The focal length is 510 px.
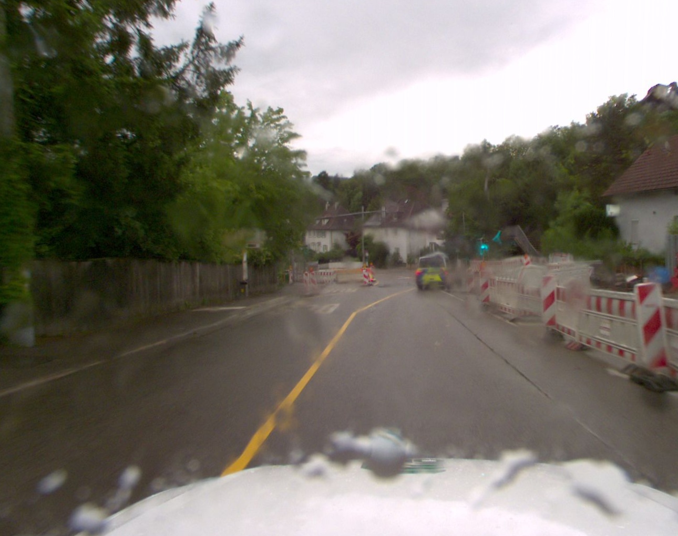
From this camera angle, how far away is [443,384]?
21.2ft

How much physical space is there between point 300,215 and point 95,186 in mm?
20564

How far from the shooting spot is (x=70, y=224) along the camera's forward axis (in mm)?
12770

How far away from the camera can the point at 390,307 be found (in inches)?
720

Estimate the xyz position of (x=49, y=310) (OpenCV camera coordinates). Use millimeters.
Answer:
(-5935, 883, 11426)

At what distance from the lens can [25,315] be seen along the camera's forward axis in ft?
32.5

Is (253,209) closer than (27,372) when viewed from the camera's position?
No

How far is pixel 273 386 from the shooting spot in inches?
268

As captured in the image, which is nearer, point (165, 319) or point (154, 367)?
point (154, 367)

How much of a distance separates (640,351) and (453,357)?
9.33 ft

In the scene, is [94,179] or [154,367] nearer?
[154,367]

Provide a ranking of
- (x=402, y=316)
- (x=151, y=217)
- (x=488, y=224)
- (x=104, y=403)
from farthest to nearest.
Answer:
(x=488, y=224), (x=402, y=316), (x=151, y=217), (x=104, y=403)

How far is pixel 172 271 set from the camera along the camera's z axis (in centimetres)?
1752

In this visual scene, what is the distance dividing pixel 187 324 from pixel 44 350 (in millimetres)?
4407

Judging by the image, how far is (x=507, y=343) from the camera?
9727 millimetres

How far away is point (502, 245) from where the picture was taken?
4850 cm

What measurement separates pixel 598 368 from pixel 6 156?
978 centimetres

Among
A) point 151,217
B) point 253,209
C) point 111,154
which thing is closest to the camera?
point 111,154

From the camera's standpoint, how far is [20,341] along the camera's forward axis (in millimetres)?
9858

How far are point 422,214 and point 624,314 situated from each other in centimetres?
7168

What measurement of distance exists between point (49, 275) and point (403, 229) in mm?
66850

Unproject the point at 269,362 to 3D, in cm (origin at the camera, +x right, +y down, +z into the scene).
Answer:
(-107, 154, 857)

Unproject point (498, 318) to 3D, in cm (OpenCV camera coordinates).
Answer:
(439, 135, 1344)
